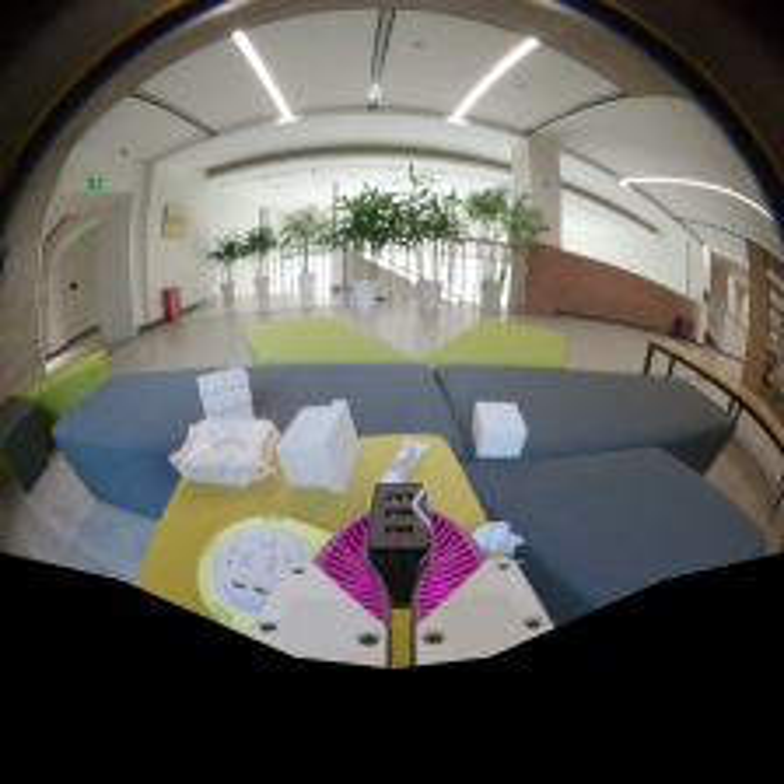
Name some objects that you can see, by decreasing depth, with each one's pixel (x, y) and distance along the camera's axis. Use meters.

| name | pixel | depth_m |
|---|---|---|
| green potted plant | [302, 229] | 5.073 |
| green potted plant | [260, 243] | 4.937 |
| green potted plant | [229, 250] | 4.845 |
| red fire extinguisher box | [169, 299] | 3.810 |
| green potted plant | [502, 222] | 3.627 |
| green potted plant | [369, 222] | 3.367 |
| lime green bench | [488, 341] | 1.223 |
| lime green bench | [309, 341] | 1.173 |
| white box | [498, 428] | 0.499 |
| small white packet | [407, 453] | 0.416 |
| crumpled white tissue | [229, 453] | 0.371 |
| white box | [320, 446] | 0.344 |
| wooden table | [197, 512] | 0.310 |
| crumpled white tissue | [495, 537] | 0.281 |
| round power strip | [236, 572] | 0.202 |

